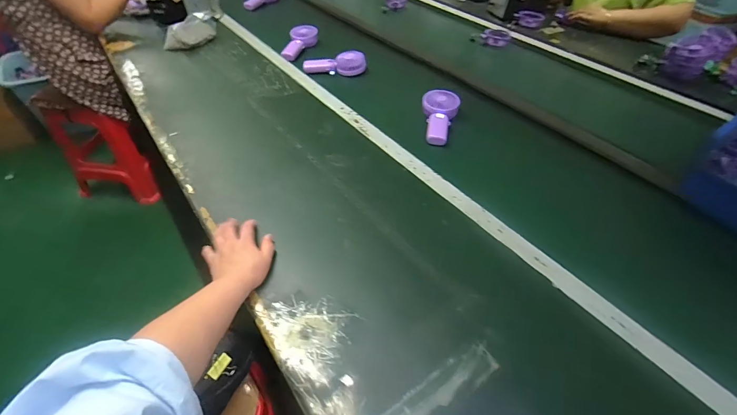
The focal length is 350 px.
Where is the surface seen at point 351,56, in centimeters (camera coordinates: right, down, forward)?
(-4.8, -44.0, 101.4)

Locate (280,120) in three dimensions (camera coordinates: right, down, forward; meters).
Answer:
(-0.215, -0.213, 0.854)

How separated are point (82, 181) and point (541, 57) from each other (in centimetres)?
195.2

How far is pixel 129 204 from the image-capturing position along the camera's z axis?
1.713 metres

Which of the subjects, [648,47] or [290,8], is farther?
[290,8]

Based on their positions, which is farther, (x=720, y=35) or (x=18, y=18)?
(x=18, y=18)

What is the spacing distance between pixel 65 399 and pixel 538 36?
1462 millimetres

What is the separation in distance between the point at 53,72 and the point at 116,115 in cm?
21.0

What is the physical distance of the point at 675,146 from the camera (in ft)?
2.715

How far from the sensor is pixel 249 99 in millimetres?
919

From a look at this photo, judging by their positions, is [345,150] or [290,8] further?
[290,8]

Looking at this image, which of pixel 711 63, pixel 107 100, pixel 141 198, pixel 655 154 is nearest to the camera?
pixel 655 154

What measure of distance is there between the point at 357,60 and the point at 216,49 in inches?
18.72

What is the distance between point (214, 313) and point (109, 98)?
4.213ft

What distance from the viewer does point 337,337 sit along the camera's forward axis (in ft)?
1.574

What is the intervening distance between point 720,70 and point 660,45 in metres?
0.189

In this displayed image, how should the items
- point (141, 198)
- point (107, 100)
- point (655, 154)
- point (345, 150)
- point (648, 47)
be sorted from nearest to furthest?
point (345, 150)
point (655, 154)
point (648, 47)
point (107, 100)
point (141, 198)

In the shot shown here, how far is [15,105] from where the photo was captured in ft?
5.535

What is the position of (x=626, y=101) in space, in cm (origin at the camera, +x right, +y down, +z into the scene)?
(70.2, -28.9, 94.7)

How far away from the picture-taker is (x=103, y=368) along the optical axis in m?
0.277

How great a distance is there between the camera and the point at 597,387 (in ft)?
1.588

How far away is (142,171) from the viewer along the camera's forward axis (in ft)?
5.038

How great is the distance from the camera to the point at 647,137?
0.899 m
